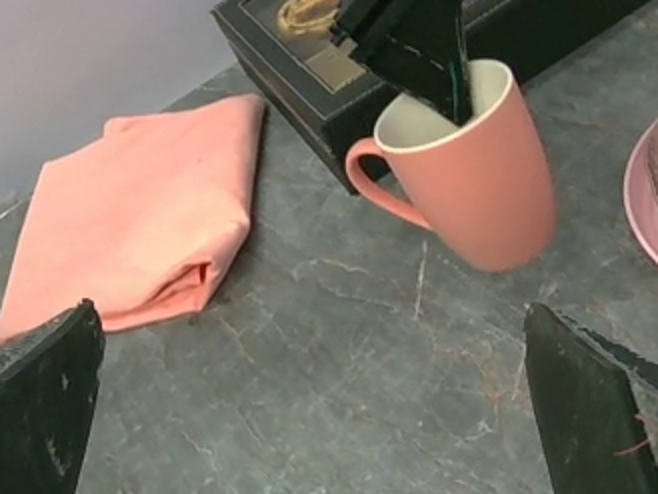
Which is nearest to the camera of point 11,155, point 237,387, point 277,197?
point 237,387

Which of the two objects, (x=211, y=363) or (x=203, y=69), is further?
(x=203, y=69)

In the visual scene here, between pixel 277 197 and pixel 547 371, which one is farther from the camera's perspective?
pixel 277 197

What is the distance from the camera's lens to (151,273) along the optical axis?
61.4 centimetres

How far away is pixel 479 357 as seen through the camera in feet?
1.61

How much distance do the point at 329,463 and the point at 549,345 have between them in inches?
14.44

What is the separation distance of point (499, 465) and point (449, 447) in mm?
31

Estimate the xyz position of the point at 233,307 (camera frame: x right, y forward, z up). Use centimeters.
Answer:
(-7.2, 59.3, -4.5)

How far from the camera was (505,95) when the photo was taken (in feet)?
1.33

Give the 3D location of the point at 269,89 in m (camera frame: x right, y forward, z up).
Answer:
(-0.052, 0.679, 0.138)

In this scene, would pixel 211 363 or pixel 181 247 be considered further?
pixel 181 247

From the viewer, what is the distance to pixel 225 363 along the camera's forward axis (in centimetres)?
56.1

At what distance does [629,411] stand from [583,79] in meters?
0.55

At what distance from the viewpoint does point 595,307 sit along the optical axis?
19.07 inches

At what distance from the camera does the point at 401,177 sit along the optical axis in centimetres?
42.9

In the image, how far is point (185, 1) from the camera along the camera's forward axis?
815 millimetres

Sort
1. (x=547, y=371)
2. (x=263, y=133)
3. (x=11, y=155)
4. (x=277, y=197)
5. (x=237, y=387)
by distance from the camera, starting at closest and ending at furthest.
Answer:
(x=547, y=371) < (x=237, y=387) < (x=277, y=197) < (x=263, y=133) < (x=11, y=155)

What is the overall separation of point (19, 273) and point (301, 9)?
342 millimetres

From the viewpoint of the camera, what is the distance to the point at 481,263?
0.46 metres

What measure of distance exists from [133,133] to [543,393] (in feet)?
2.21

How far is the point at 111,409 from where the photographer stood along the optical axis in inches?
22.56

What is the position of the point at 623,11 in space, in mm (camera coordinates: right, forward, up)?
(240, 632, 193)
